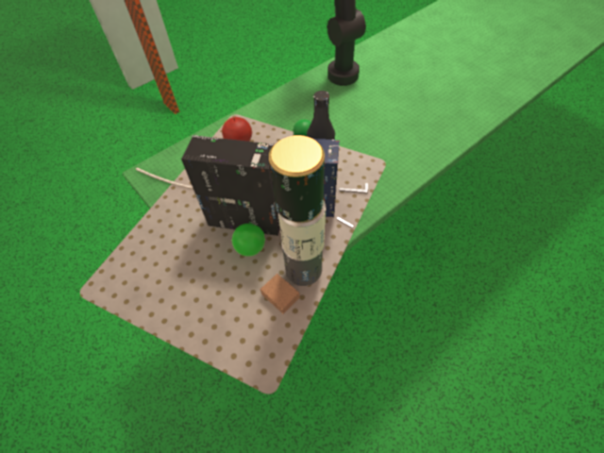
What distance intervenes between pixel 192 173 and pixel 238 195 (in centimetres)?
9.2

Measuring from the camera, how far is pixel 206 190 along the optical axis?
2.432 ft

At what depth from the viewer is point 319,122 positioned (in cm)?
76.5

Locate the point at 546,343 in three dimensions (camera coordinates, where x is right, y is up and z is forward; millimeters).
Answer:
(920, -438, 1453)

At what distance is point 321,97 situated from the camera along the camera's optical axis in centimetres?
72.8

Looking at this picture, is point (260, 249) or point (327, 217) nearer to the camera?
point (260, 249)

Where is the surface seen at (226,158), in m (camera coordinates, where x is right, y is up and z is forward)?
(-0.131, 0.120, 0.677)

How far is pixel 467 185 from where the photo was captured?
1.895m

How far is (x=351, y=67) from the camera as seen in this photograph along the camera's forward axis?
3.609 ft

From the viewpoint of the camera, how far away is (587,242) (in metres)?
1.694

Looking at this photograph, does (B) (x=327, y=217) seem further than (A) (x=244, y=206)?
Yes

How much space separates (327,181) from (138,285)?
430 mm

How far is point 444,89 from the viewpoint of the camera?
3.604 ft

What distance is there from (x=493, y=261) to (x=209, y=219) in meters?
1.319

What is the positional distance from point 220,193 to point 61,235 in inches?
56.34

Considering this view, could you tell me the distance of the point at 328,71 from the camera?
1111mm

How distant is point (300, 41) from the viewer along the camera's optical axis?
2664 mm

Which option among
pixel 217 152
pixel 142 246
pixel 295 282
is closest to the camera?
pixel 217 152

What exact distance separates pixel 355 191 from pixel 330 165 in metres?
0.184

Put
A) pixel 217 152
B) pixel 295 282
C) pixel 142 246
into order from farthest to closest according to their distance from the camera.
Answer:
pixel 142 246
pixel 295 282
pixel 217 152

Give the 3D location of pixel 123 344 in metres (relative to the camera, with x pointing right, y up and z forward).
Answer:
(-0.693, -0.459, 1.497)

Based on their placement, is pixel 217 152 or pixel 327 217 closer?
pixel 217 152

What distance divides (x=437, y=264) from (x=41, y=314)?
165.8 centimetres
